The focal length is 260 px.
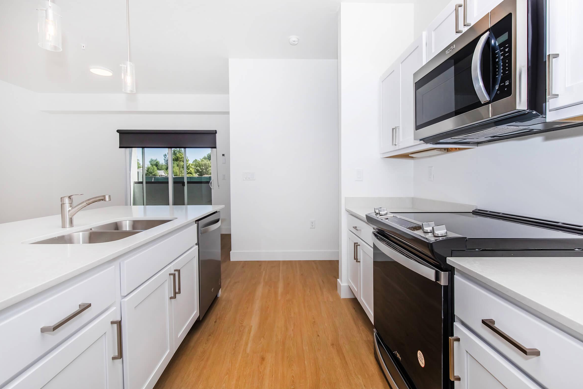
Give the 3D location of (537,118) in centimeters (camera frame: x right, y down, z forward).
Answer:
(93, -29, 98)

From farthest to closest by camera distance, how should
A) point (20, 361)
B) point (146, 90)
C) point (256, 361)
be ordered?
1. point (146, 90)
2. point (256, 361)
3. point (20, 361)

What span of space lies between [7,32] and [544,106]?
472 cm

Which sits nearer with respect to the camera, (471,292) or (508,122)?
(471,292)

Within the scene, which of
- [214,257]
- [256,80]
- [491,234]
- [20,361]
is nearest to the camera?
[20,361]

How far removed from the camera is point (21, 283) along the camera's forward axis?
650mm

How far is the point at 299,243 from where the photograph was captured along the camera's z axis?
362 centimetres

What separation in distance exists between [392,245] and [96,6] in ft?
10.9

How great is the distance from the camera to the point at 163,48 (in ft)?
10.7

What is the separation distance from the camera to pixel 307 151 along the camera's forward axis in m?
3.59

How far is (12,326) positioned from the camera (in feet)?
1.95

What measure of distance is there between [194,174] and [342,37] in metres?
4.12

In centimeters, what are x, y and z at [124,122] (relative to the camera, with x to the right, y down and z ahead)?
(-350, -150, 536)

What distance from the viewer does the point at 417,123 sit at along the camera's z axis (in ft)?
5.51

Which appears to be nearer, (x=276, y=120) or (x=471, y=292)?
(x=471, y=292)

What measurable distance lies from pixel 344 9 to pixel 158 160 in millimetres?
4579

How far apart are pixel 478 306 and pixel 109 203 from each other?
6720mm

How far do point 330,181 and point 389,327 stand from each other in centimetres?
244

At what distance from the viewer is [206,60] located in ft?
11.7

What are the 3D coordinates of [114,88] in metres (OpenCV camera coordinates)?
(-3.22, -1.93, 4.64)

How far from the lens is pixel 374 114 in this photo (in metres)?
2.43

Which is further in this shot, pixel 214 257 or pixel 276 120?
pixel 276 120

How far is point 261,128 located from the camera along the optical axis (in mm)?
3532
